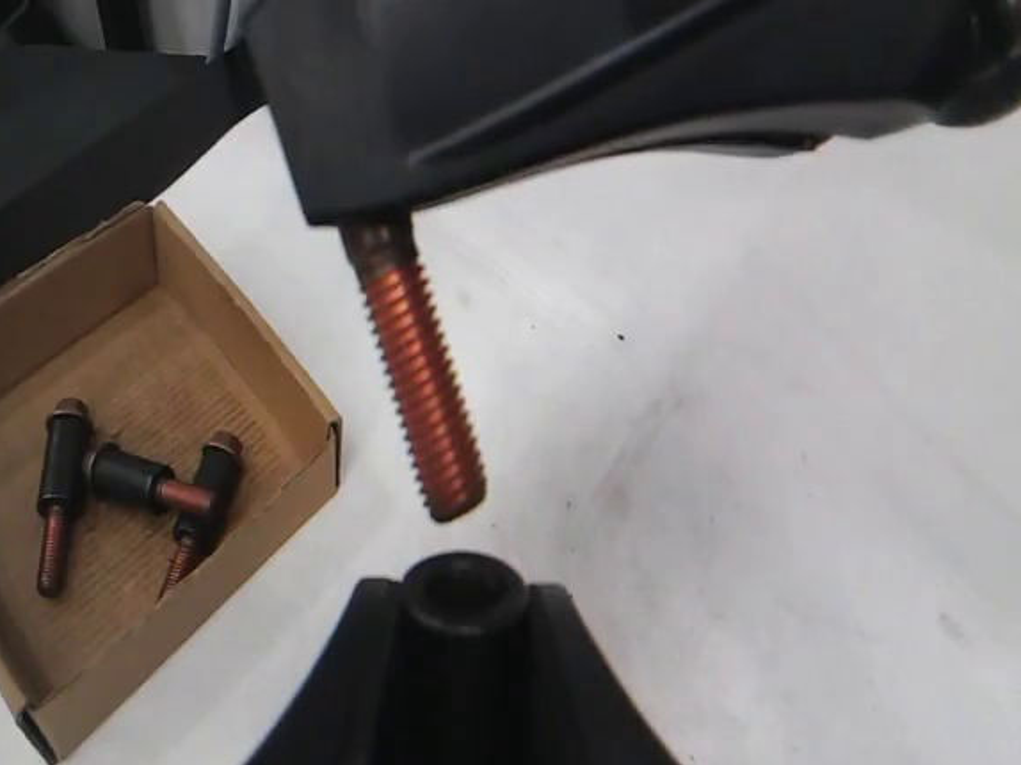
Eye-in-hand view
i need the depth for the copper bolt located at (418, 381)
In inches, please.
About 4.1 inches.
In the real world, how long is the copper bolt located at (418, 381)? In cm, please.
Best guess, 3.7 centimeters.
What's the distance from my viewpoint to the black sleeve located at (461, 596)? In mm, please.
Roughly 104 millimeters from the viewpoint.
